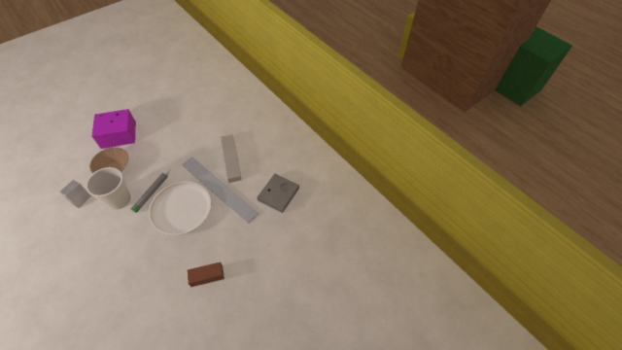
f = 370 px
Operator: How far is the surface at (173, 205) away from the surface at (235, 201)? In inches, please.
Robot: 5.5 in
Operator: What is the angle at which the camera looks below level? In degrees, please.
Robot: 56 deg
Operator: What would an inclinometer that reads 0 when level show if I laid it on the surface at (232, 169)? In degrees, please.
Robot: 1 deg
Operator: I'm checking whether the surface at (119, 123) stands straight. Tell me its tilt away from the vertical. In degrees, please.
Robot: 90 deg
